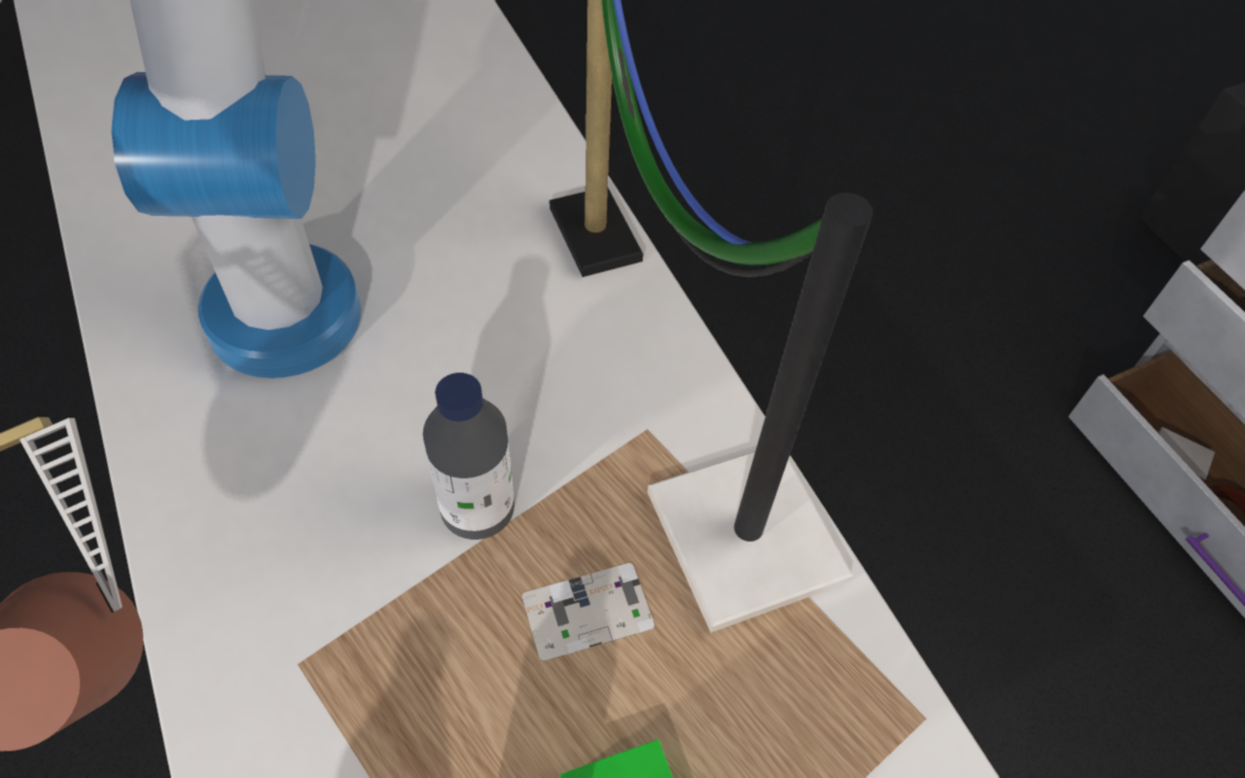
From the viewpoint of this photo, the card at pixel (586,612) is 72.0 cm away.
The real-world distance between the spot at pixel (480,115) and the card at pixel (586,612) is approximately 55.8 cm.
The z-distance from the camera to the bottle at pixel (469,459) is 65.9 cm.
